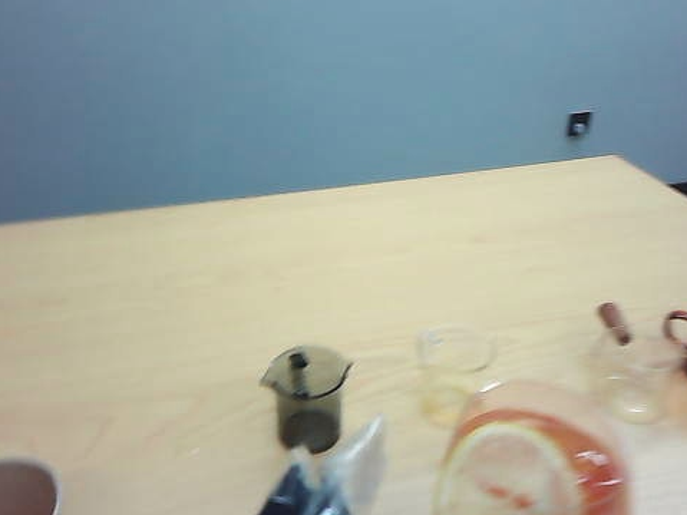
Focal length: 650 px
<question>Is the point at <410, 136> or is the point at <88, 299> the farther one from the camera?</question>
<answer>point at <410, 136></answer>
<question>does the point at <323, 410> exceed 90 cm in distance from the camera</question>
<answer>No</answer>
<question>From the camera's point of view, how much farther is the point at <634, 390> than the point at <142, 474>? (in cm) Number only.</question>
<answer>7.4</answer>
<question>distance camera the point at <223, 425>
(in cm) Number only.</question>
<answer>52.4</answer>
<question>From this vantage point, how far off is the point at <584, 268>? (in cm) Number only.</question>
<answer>72.8</answer>
